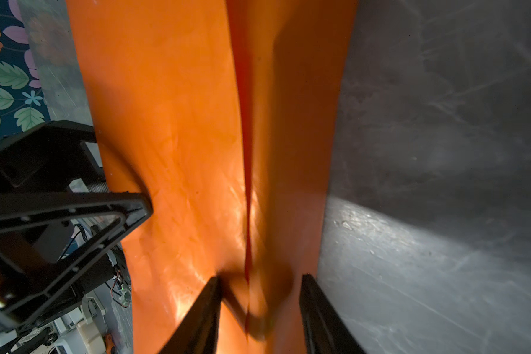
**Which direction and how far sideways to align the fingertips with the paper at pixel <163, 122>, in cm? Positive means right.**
-4.2

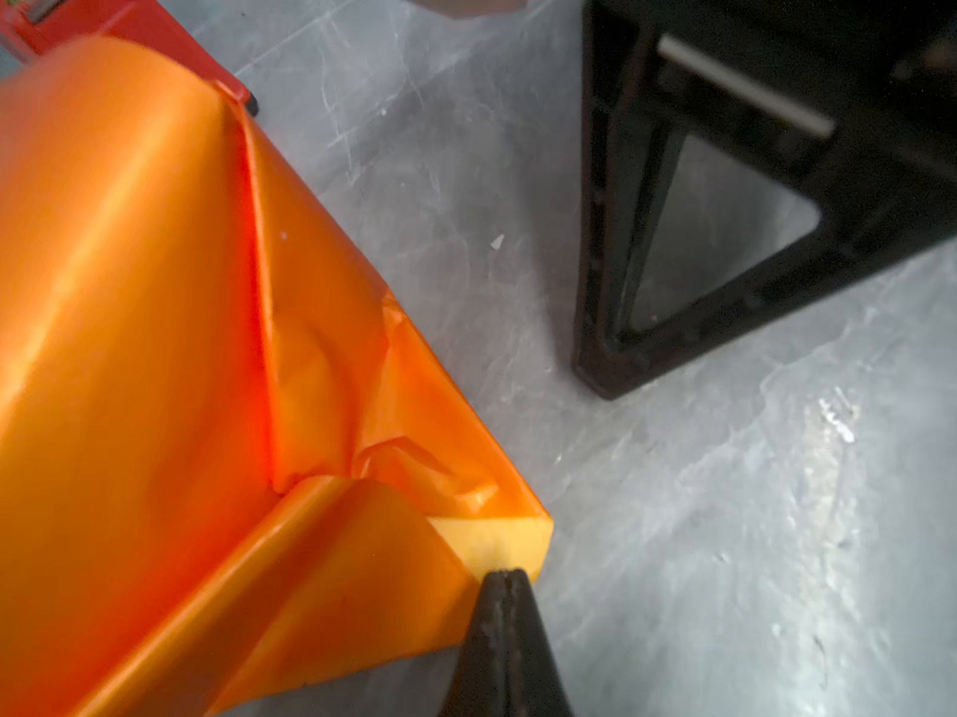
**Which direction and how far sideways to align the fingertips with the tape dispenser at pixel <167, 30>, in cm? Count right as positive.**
-14.2

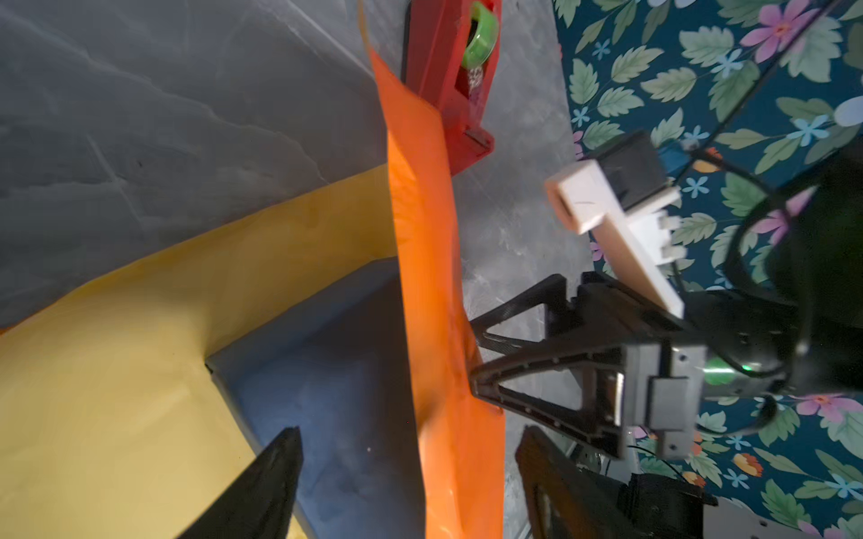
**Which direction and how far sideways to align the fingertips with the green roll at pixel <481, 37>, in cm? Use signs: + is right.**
5.8

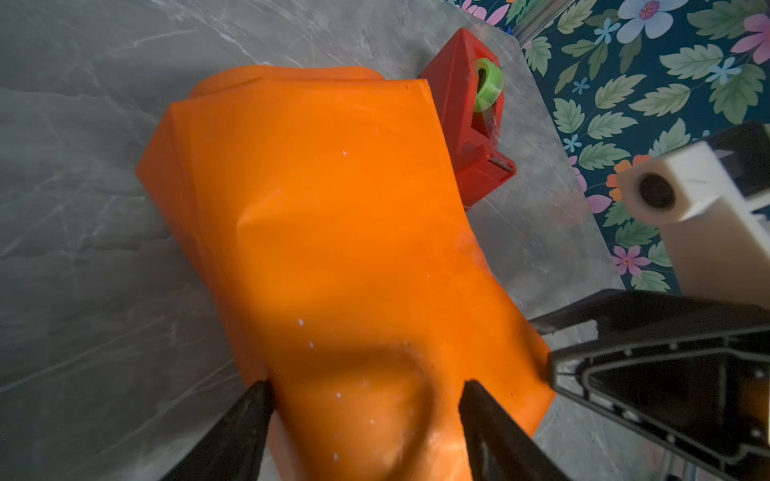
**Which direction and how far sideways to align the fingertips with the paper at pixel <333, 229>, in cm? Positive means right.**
-1.3

